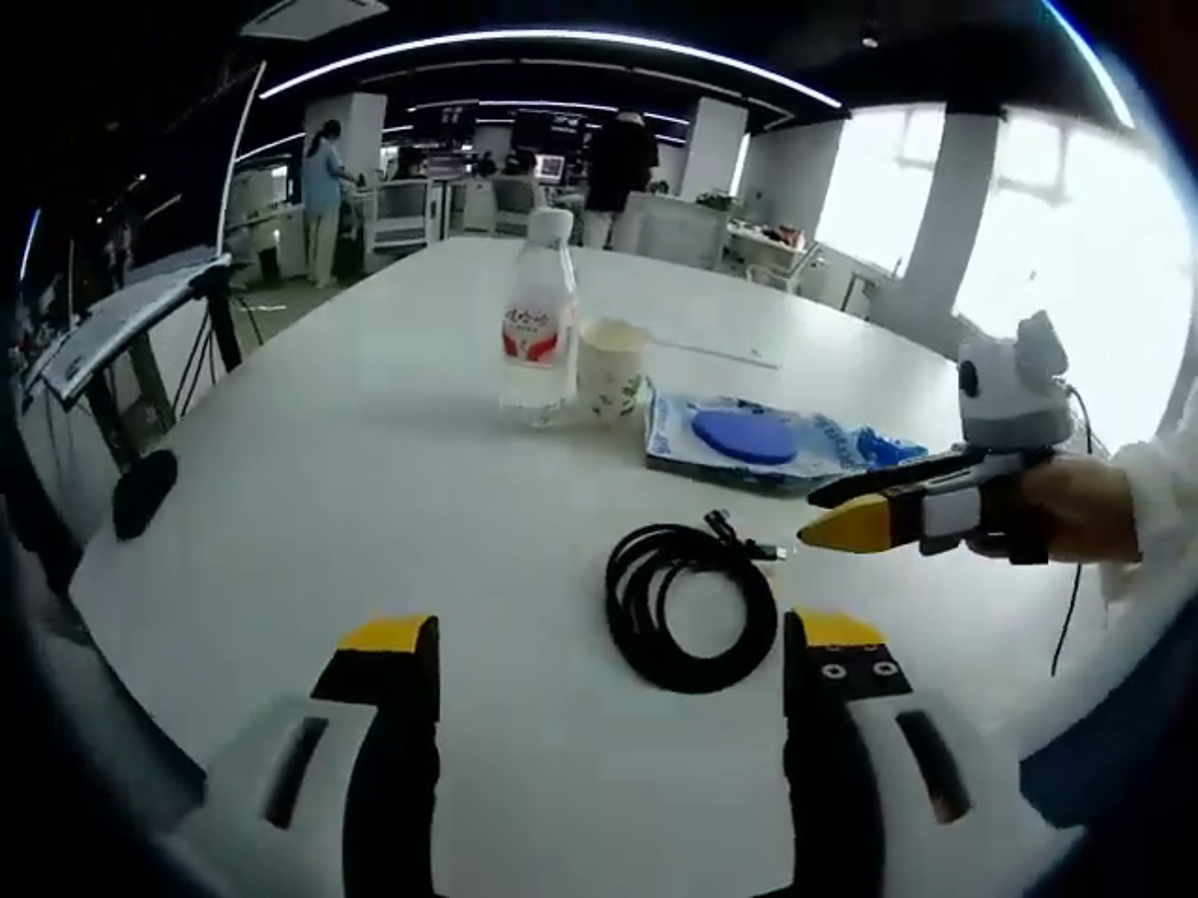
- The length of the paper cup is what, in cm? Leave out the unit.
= 9
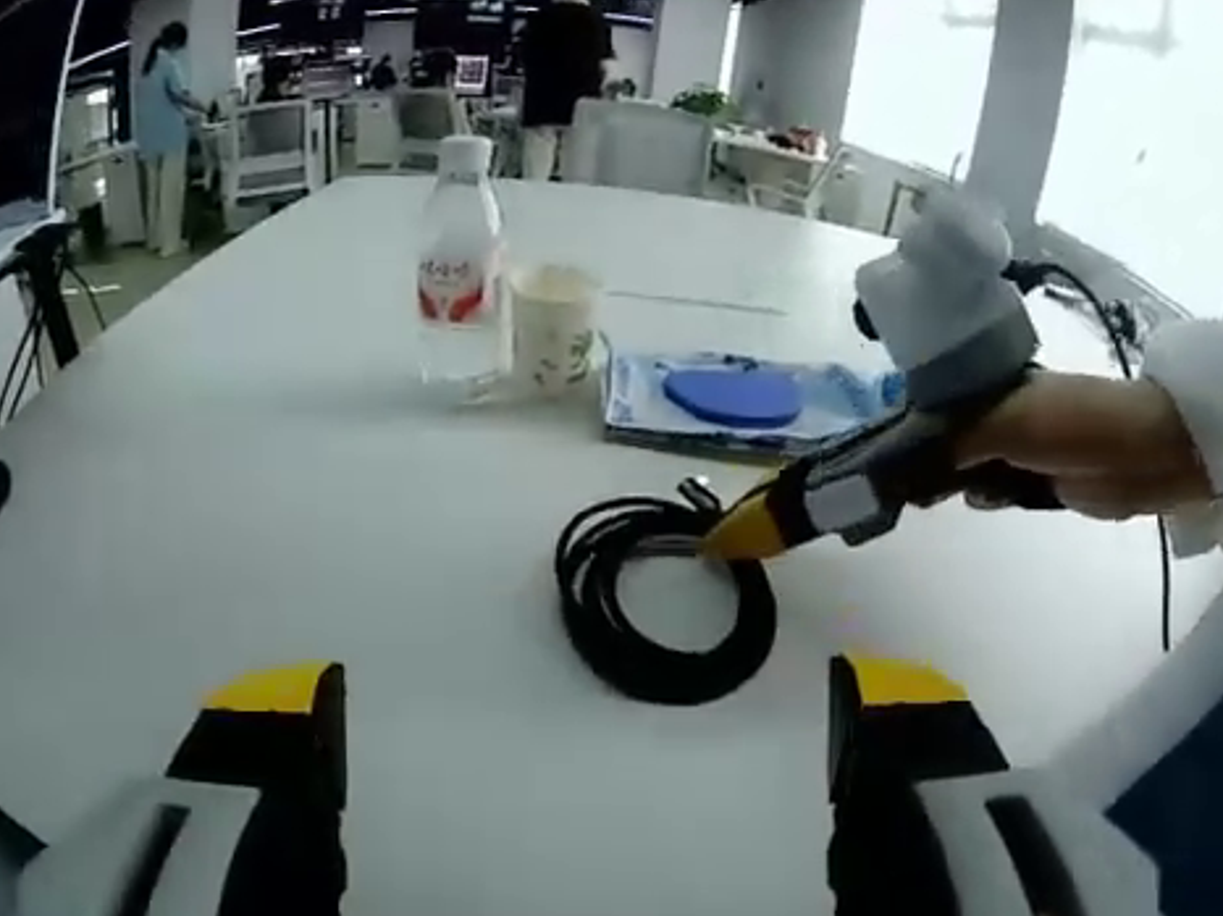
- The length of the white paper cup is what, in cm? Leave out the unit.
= 9
